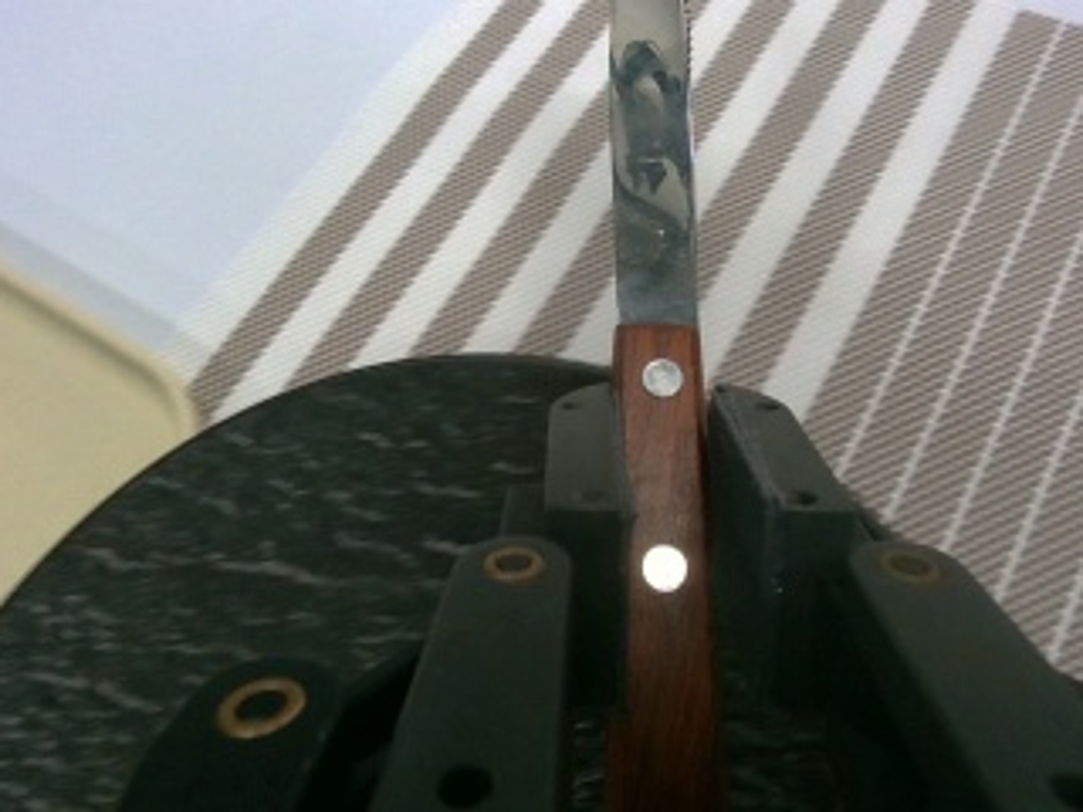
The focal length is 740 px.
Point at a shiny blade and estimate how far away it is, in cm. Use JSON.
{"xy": [651, 150], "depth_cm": 11.1}
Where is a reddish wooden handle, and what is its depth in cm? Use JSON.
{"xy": [661, 759], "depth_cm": 8.0}
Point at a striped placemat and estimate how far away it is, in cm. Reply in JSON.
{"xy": [1006, 191], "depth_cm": 18.5}
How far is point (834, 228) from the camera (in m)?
0.185
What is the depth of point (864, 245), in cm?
18.3
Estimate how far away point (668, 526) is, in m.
0.090
